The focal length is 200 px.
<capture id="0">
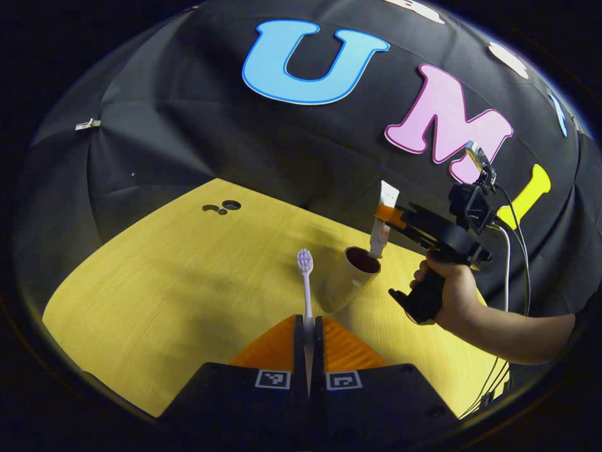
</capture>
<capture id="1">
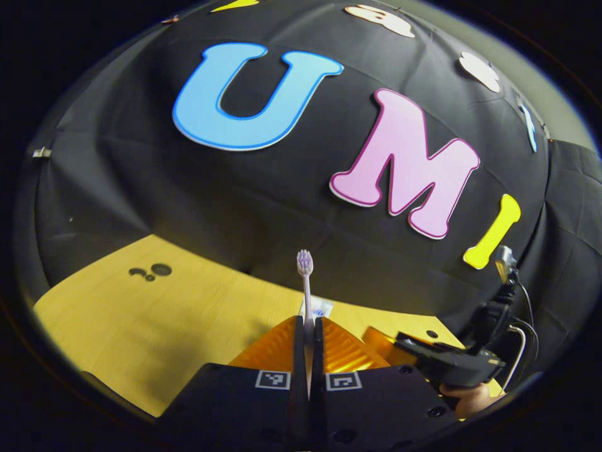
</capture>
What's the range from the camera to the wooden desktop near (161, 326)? approximately 245 mm
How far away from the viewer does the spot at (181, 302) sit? approximately 331 mm
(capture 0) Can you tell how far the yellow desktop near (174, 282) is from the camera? approximately 270 mm
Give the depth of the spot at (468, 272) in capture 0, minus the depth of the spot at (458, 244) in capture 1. -304 mm
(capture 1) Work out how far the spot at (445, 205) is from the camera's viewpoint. approximately 401 mm
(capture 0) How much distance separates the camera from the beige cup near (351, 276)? approximately 292 mm
